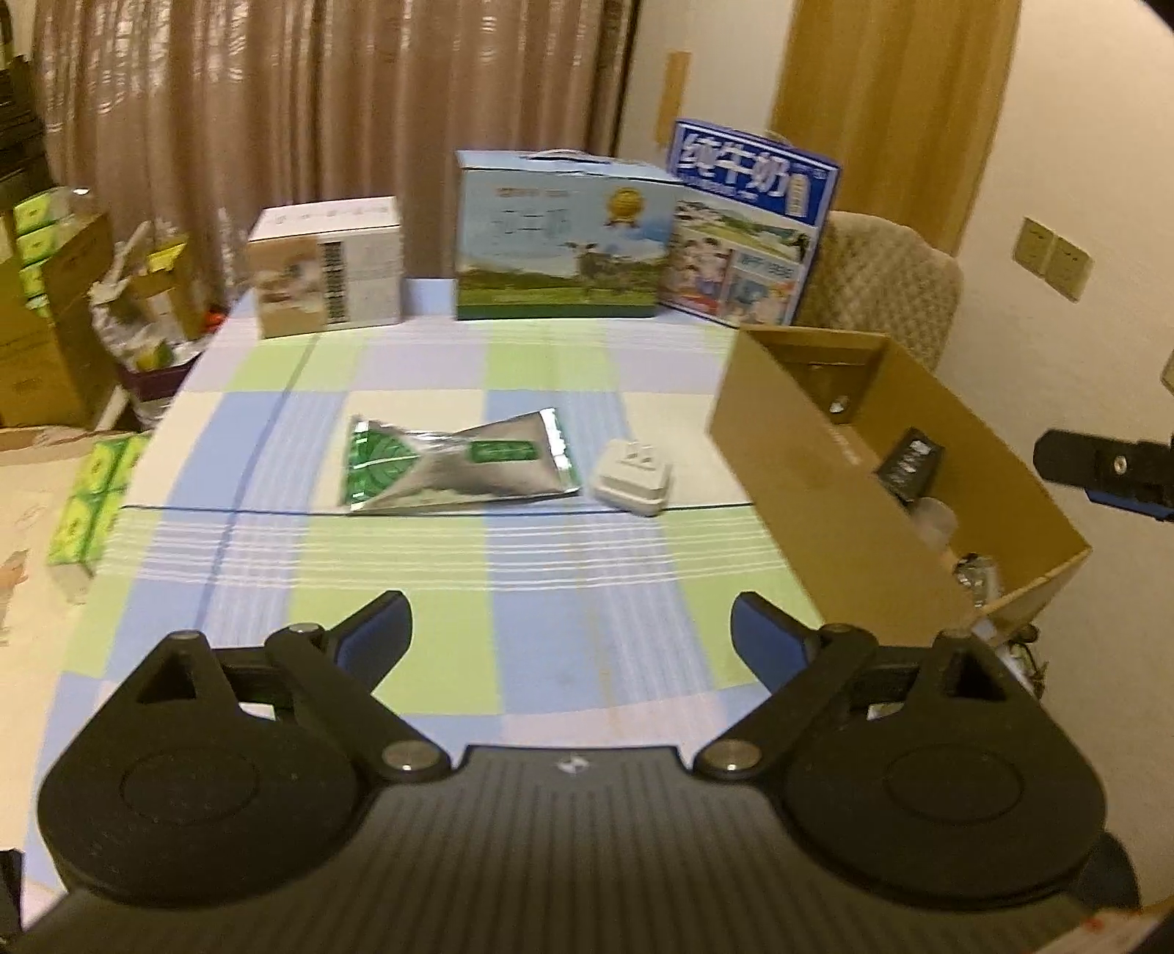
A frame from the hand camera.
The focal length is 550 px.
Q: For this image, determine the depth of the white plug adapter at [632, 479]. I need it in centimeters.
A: Roughly 45.6cm.
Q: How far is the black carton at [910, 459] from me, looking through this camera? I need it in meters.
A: 0.442m.
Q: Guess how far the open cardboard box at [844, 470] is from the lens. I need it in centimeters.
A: Looks like 36.1cm.
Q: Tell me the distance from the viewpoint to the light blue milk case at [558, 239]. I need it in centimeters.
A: Around 62.5cm.
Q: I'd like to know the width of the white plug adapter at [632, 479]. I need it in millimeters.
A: It measures about 66mm.
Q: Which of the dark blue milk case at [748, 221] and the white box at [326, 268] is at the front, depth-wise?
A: The white box is nearer.
